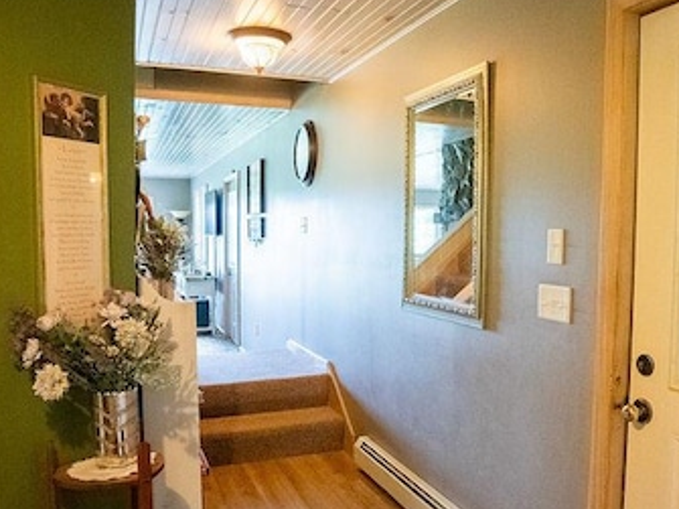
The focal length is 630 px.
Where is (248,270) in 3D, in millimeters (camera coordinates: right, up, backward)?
(-917, -173, -6573)

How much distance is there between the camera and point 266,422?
392 cm

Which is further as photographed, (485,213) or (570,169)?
(485,213)

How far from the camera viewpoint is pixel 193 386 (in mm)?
2665

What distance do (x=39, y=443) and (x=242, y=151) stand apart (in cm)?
488

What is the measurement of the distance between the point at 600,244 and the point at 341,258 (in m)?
2.39

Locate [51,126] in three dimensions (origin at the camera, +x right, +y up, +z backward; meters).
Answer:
(-0.92, 0.41, -2.13)

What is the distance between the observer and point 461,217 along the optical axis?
8.86 ft

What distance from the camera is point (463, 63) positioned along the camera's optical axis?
2.63 metres

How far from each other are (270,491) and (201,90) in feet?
8.91

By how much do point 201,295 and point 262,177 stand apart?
380cm

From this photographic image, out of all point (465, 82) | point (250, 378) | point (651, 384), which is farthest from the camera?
point (250, 378)

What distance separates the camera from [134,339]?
2.02 m

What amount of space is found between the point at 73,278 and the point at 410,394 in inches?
66.8

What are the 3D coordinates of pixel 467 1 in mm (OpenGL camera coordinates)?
(535, 1047, -2600)

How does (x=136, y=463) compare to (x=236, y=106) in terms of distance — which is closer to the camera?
(x=136, y=463)

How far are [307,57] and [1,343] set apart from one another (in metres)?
2.37

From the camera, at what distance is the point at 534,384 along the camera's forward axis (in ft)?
7.13

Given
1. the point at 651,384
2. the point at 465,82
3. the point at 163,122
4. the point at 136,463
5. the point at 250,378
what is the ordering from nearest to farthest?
the point at 651,384 → the point at 136,463 → the point at 465,82 → the point at 250,378 → the point at 163,122

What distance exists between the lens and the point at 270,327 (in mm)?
5796

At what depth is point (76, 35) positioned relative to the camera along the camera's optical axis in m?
2.22

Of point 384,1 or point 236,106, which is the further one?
point 236,106

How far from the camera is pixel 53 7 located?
2141 mm
